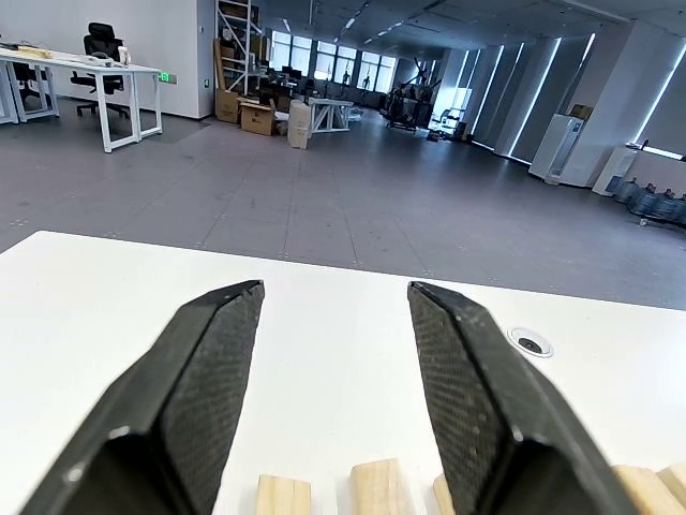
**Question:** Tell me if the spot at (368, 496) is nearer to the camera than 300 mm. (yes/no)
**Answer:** Yes.

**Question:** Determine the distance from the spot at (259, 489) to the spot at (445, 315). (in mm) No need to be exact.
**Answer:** 209 mm.

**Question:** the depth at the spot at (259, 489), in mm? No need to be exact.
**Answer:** 214 mm.

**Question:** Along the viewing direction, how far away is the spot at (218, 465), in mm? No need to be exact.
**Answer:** 67 mm.

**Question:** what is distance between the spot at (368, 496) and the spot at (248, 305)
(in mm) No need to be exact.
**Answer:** 202 mm.

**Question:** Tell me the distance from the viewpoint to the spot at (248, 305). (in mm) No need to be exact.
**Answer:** 83 mm.

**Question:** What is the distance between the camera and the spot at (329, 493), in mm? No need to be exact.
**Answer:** 240 mm.

